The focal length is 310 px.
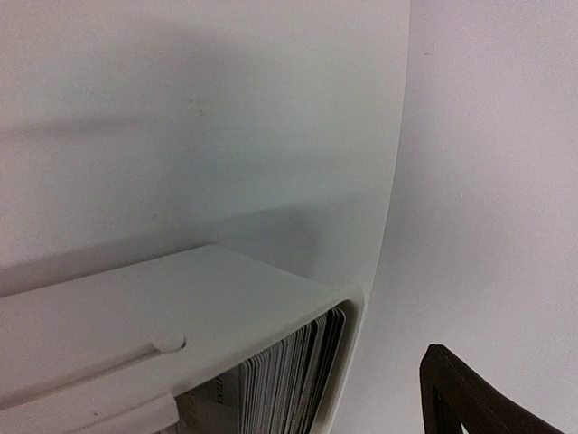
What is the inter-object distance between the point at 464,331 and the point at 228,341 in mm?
259

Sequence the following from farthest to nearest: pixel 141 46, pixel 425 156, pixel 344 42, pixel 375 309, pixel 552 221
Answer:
pixel 375 309, pixel 425 156, pixel 552 221, pixel 344 42, pixel 141 46

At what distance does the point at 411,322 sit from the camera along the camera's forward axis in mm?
275

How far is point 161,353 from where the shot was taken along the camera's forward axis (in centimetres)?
5.6

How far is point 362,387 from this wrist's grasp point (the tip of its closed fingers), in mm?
298

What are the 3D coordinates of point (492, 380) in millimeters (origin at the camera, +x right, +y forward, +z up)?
(197, 218, -153)

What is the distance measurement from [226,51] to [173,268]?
0.078m

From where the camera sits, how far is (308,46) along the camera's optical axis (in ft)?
0.424

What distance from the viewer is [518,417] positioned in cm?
4.8

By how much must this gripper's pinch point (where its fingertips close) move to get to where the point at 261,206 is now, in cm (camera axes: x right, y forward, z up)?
(-0.9, 4.3, 5.7)

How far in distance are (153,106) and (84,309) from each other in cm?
6.4

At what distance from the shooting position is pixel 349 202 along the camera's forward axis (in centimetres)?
19.3

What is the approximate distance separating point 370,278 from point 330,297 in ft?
0.611

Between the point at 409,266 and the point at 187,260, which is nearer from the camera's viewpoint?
the point at 187,260

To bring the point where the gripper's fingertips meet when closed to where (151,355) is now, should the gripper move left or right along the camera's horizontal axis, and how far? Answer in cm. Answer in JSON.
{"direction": "left", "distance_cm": 2.6}

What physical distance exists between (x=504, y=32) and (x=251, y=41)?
0.686ft

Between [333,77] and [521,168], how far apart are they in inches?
6.44

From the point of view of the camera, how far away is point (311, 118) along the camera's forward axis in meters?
0.145

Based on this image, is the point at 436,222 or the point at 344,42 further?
the point at 436,222

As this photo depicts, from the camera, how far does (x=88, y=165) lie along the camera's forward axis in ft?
0.257

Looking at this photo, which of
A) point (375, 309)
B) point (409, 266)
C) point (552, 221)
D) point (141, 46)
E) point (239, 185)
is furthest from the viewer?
point (375, 309)

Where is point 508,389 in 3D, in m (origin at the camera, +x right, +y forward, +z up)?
(0.211, 0.206, -0.160)

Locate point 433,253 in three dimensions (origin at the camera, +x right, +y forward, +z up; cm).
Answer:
(13.2, 25.0, -3.2)

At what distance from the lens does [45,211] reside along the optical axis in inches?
2.82

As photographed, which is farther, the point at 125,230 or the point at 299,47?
the point at 299,47

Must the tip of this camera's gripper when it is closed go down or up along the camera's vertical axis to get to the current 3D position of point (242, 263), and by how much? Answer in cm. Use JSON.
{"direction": "up", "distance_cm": 3.6}

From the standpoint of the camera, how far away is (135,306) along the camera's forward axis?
7.2 cm
